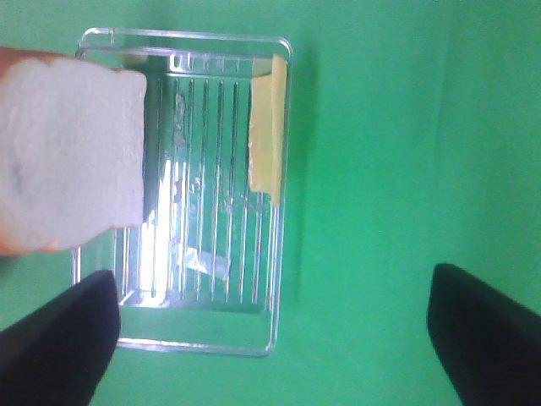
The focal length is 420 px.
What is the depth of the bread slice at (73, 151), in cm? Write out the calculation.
Real size ~ 9.8 cm
Edges: (73, 57), (73, 246)
Apparent size = 246 - 57 = 189 px
Distance = focal length * real size / apparent size = 420 * 9.8 / 189 = 21.8 cm
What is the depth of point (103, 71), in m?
0.245
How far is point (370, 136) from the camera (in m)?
0.306
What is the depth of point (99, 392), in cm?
33.1
